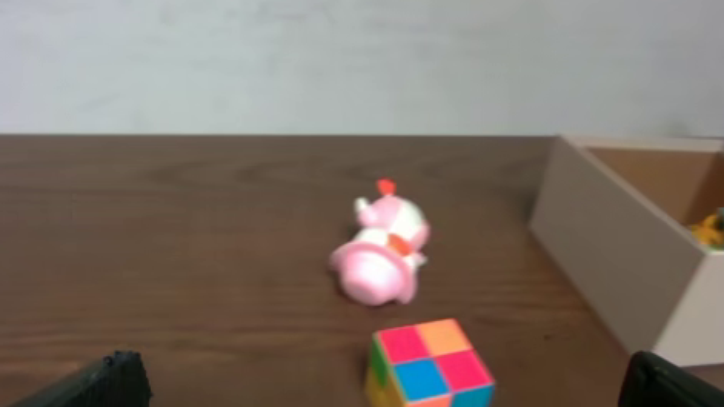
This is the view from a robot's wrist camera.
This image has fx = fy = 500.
Distance from the jaw tips to the colour cube along the approach axis in millimeters? Return JSON.
=> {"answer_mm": 120}
Please check if the fingers are aligned to the colour cube within 50 millimeters. Return JSON.
=> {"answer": false}
